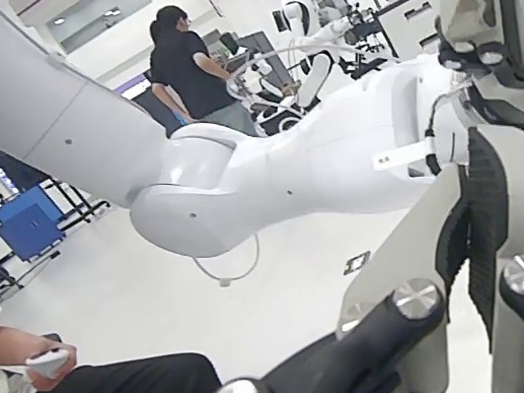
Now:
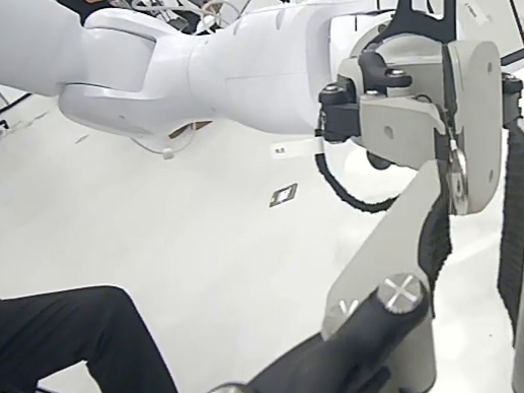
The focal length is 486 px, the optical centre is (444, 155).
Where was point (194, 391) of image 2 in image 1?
out of view
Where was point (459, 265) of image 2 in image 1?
out of view
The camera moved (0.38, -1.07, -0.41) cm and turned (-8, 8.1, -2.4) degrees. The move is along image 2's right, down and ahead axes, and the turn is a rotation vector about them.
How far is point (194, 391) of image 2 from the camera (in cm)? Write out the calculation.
Match in image 1: out of view, so can't triangulate
Depth ≈ 153.8 cm
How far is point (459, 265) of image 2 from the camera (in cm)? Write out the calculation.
Match in image 1: out of view, so can't triangulate
Depth ≈ 41.5 cm
